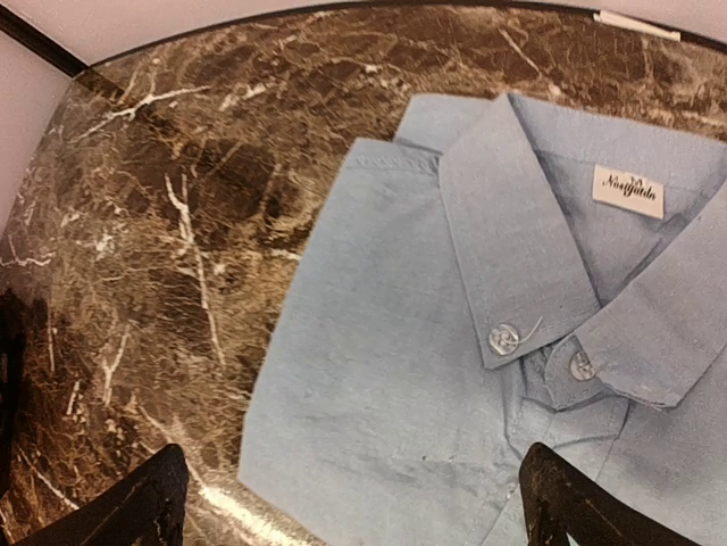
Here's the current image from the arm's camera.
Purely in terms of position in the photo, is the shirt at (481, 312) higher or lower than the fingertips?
higher
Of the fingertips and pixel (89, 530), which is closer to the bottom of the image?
pixel (89, 530)
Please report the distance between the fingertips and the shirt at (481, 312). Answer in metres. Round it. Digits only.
0.08
